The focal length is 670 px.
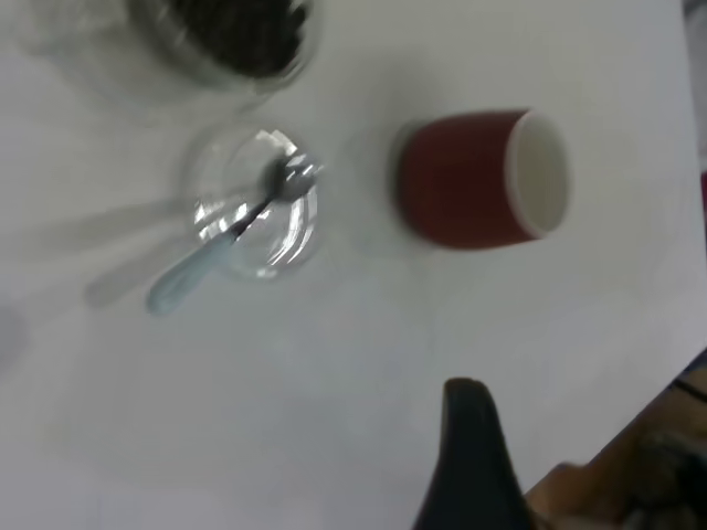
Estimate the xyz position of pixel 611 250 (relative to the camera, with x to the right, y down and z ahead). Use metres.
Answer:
(0.251, -0.023, 0.683)

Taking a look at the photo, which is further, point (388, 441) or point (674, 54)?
point (674, 54)

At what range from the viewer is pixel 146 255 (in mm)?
320

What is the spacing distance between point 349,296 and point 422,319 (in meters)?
0.073

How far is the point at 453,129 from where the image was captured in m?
0.423

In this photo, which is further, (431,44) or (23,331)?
(431,44)

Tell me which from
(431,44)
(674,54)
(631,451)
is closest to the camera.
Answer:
(431,44)

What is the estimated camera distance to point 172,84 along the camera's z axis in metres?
0.333

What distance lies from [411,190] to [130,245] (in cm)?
18.9

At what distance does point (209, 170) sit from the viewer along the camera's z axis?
1.133 ft

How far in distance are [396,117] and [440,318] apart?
14.3 cm

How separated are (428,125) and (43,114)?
0.791 ft

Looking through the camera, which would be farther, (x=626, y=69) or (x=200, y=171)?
(x=626, y=69)

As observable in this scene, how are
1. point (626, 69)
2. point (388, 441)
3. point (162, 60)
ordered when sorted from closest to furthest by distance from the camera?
point (162, 60) < point (388, 441) < point (626, 69)

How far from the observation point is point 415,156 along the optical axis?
1.424 ft

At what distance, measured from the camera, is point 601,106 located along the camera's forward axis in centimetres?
66.9

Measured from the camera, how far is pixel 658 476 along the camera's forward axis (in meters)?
2.641

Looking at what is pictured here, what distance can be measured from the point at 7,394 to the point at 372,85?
0.907 ft

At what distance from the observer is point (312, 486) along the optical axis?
391 mm

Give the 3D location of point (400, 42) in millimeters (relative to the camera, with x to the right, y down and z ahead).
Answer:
(26, -154, 454)

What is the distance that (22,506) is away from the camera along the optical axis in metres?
0.278

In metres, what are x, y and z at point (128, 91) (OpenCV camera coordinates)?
(-0.108, -0.084, 0.317)

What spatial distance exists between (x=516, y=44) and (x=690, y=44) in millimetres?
445
